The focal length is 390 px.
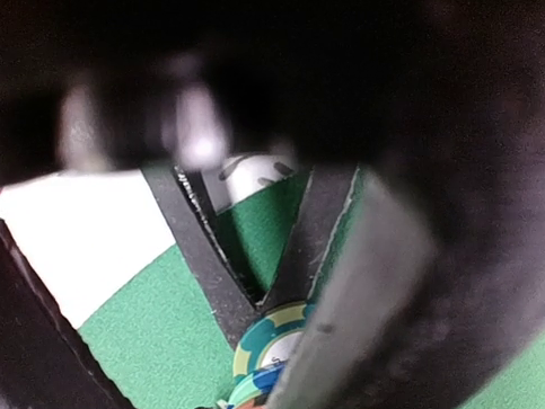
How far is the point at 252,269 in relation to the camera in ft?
0.342

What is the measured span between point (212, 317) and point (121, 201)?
43 millimetres

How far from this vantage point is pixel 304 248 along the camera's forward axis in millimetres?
93

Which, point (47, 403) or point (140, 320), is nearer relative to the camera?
point (47, 403)

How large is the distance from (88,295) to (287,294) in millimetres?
59

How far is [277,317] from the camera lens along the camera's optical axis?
93 millimetres

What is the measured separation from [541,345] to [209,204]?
0.393ft

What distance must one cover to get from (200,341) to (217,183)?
4.5cm

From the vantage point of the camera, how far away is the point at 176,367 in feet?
0.328

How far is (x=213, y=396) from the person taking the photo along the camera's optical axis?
0.099 metres

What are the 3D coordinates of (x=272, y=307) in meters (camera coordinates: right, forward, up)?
(0.000, 0.095, -0.026)

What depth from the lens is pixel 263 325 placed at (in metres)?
0.093

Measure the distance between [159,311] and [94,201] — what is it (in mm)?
38

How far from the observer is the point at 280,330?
0.301 feet

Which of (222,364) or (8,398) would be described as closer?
(8,398)

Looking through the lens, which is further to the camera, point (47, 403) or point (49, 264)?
point (49, 264)

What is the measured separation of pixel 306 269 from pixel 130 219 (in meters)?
0.053

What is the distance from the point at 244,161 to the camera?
110 mm

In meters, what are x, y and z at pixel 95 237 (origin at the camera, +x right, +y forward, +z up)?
(-0.052, 0.106, -0.009)

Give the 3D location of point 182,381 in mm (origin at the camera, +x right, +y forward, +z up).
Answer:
(-26, 99, -50)

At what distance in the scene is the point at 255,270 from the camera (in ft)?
0.341
